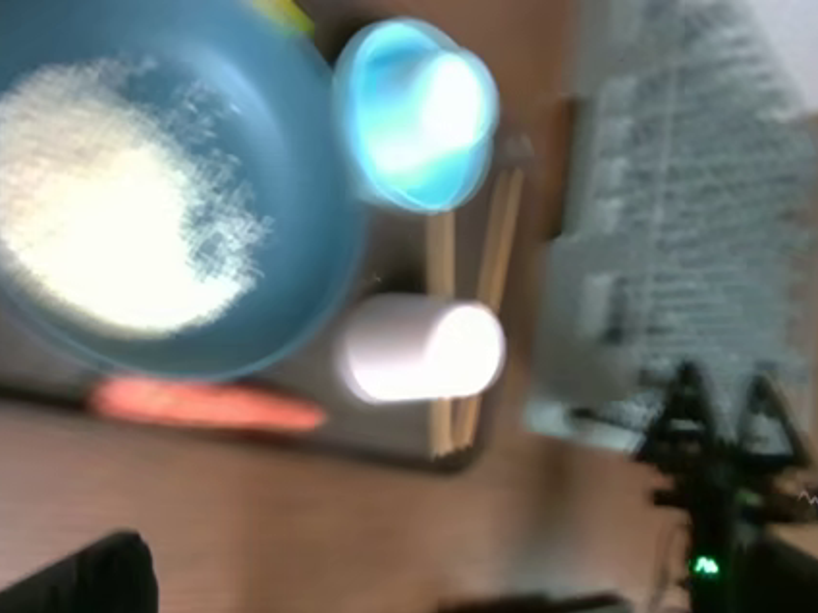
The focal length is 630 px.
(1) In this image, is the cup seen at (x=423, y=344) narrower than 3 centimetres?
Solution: no
